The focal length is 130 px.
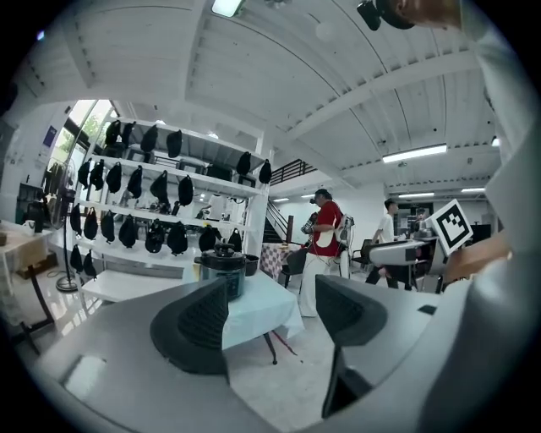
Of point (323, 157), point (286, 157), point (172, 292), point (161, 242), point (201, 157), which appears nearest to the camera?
point (172, 292)

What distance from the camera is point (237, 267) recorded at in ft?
1.96

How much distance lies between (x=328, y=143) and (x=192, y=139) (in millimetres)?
2526

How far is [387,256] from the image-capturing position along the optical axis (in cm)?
14.2

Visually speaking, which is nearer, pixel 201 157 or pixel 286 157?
pixel 201 157

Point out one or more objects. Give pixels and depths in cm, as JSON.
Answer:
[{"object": "cooker", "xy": [224, 269], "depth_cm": 55.2}]

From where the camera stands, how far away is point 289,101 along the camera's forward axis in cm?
158.0

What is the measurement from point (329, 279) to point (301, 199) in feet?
18.37

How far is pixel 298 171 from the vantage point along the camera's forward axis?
4930mm

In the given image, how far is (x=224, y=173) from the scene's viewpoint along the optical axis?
4.549 ft

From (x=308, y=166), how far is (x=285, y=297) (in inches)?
185.97

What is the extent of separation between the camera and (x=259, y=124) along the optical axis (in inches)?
77.79

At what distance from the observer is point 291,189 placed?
5248mm

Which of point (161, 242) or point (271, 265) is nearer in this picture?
point (161, 242)

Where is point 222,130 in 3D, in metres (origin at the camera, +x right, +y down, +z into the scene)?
(-1.210, -2.034, 2.654)

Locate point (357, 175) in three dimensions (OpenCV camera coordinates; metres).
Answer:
(2.567, -1.192, 3.395)

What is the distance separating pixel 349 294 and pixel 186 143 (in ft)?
5.76

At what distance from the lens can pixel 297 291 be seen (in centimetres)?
200.5
